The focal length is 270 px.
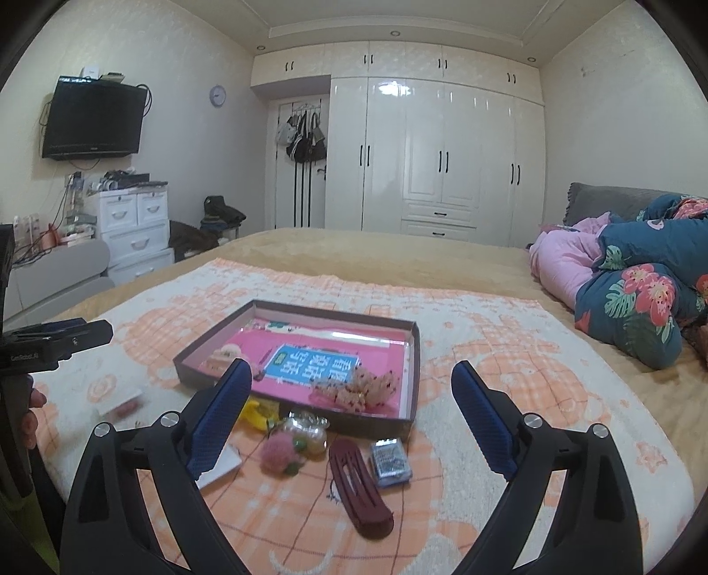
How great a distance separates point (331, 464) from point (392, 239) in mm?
1416

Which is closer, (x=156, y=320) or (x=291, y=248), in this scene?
(x=156, y=320)

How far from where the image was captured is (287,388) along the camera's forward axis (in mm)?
322

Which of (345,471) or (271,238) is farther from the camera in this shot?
(271,238)

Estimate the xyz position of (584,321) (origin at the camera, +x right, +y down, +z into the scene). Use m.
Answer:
(0.567, 0.075, 0.478)

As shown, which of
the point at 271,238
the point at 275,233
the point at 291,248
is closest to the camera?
the point at 291,248

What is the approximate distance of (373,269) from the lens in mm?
876

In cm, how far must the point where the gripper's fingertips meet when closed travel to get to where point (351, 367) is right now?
25.2

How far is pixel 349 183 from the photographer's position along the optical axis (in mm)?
2632

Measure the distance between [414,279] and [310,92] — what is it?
315.4 centimetres

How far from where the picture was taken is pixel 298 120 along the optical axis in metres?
2.923

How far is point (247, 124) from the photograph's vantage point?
2.576m

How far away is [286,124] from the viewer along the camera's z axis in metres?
2.952

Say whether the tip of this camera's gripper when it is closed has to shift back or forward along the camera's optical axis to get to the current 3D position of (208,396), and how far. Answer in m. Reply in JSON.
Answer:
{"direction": "back", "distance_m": 0.049}

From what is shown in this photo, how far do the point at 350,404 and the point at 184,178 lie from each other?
242.4 centimetres

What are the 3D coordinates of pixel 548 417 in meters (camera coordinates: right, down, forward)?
(0.254, 0.163, 0.254)

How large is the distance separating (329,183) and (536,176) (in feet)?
7.325

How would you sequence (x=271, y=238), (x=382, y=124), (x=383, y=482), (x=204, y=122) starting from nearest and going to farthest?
1. (x=383, y=482)
2. (x=271, y=238)
3. (x=204, y=122)
4. (x=382, y=124)

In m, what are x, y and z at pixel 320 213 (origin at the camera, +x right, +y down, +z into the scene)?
(-0.383, -0.965, 3.278)

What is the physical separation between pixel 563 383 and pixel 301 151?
11.233ft

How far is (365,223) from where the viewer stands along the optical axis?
273.1 centimetres

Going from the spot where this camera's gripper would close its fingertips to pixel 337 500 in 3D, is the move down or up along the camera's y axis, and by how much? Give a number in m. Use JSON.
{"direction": "down", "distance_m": 0.141}

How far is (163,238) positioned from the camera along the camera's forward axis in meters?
1.428

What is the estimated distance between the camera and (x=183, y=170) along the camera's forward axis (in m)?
1.840

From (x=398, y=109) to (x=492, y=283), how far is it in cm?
233.2

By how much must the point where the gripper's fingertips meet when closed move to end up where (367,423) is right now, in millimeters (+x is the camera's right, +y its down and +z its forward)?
(14, 93, 115)

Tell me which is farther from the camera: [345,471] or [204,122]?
[204,122]
